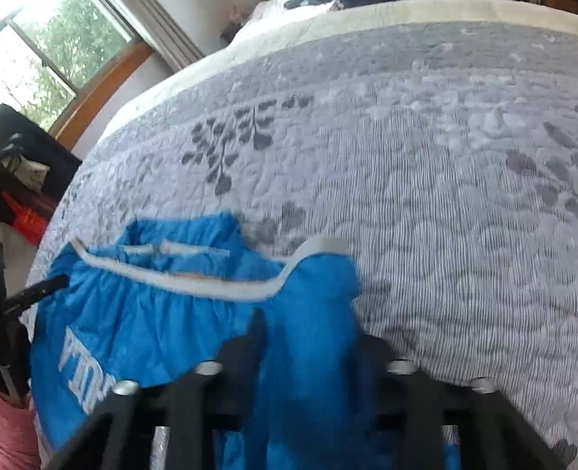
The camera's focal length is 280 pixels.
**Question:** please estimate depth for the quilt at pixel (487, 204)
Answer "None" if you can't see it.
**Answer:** I'd estimate 15.2 cm.

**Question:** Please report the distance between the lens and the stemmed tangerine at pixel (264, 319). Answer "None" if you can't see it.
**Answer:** None

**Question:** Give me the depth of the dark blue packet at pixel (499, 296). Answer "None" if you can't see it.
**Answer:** None

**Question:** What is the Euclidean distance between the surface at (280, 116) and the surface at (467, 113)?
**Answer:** approx 19.7 cm

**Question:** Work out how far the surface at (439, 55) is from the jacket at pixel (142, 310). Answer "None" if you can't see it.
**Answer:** About 39.0 cm.

